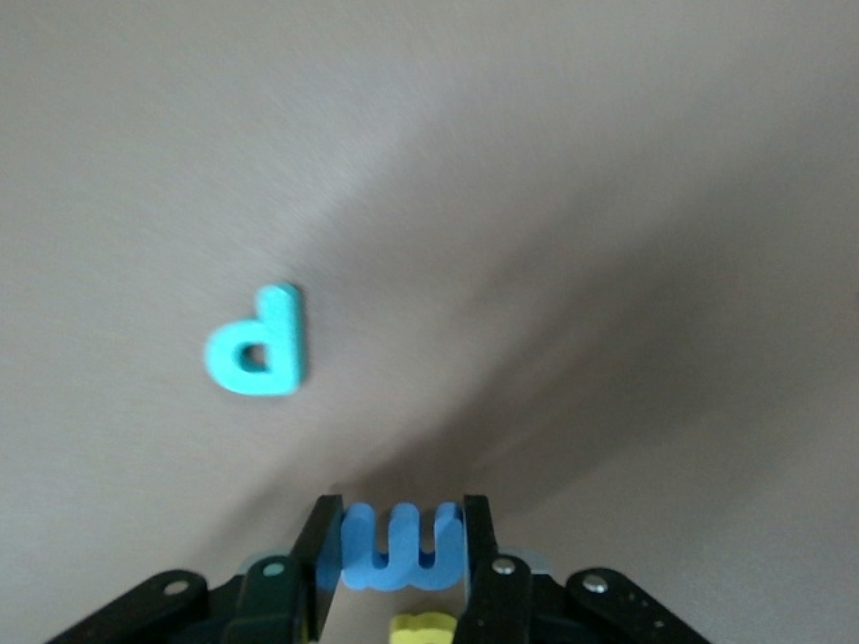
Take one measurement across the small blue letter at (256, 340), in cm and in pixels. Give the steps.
Actual size ≈ 2.7 cm
Edges: (208, 340), (302, 340)
Apparent size = 302 - 208 = 94 px
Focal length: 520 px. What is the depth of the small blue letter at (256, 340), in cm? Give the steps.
Distance = focal length * actual size / apparent size = 520 * 2.7 / 94 = 14.9 cm
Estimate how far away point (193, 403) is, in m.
0.159
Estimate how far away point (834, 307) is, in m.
0.156
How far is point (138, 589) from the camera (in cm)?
10.8
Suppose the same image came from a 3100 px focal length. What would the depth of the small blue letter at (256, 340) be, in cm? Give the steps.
Distance = focal length * actual size / apparent size = 3100 * 2.7 / 94 = 89.0 cm
